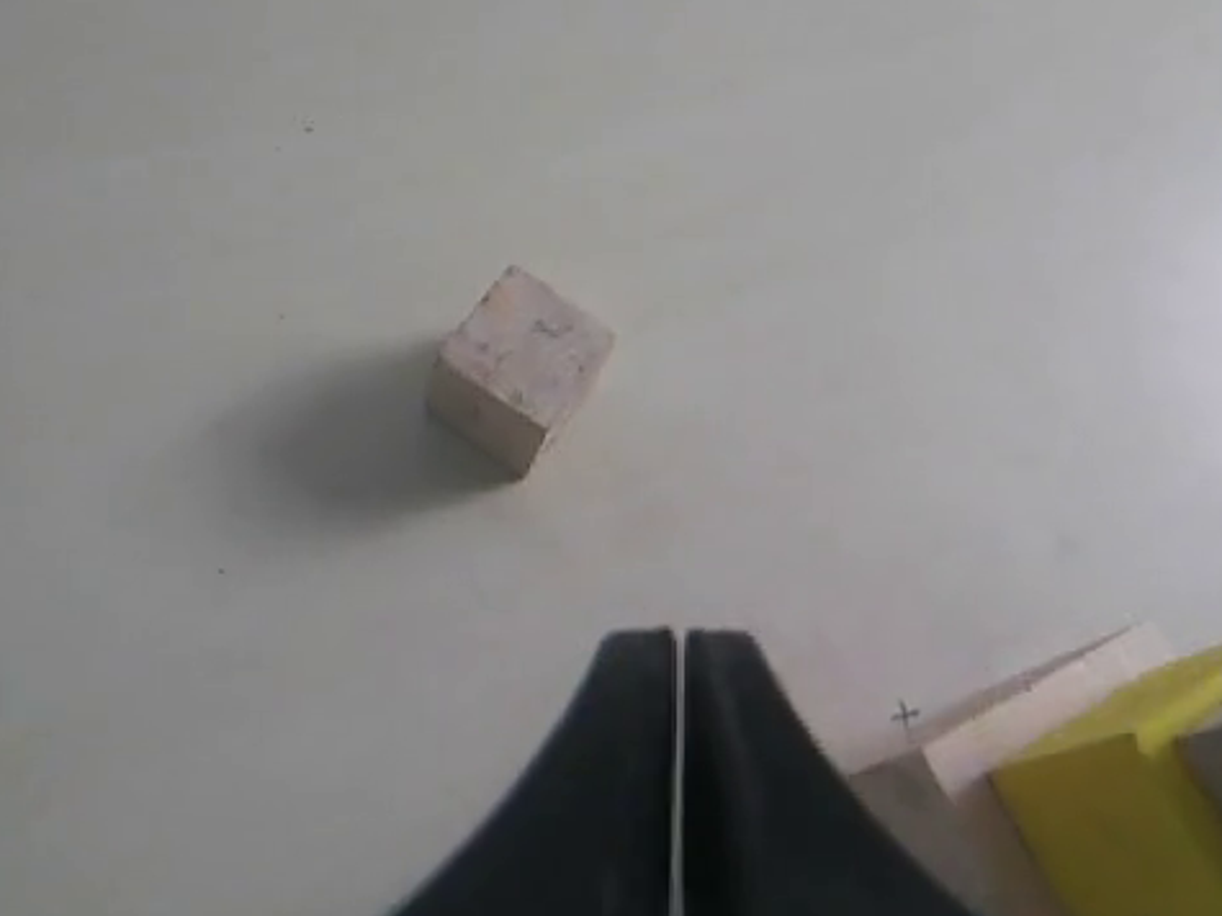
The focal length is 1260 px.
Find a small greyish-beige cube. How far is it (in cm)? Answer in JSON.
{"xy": [520, 361], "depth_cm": 35.9}
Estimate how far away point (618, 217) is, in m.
0.435
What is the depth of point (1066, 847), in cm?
28.6
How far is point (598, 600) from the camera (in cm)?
37.6
